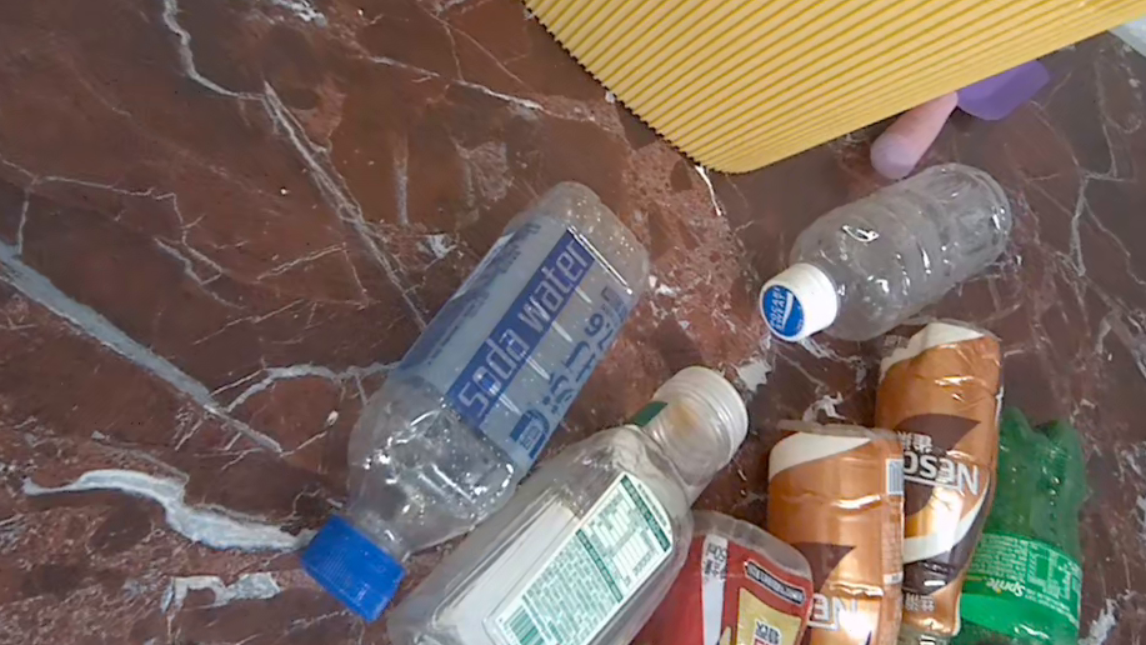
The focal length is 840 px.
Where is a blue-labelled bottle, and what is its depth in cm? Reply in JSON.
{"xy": [464, 416], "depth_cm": 28.9}
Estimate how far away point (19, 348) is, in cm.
27.5
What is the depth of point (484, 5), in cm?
40.1
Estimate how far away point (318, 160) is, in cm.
34.1
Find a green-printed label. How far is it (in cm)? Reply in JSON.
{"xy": [1014, 568], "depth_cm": 41.0}
